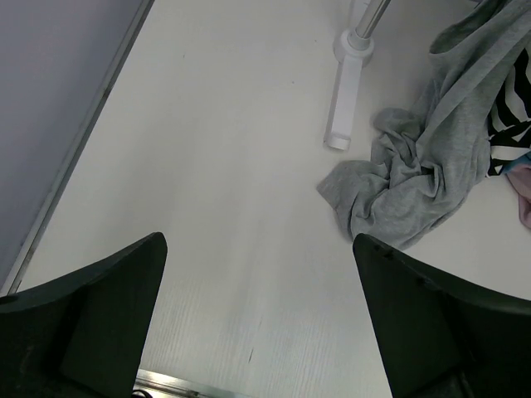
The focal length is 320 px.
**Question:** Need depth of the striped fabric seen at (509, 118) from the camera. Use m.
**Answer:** 0.415 m

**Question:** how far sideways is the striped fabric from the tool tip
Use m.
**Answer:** right by 0.316 m

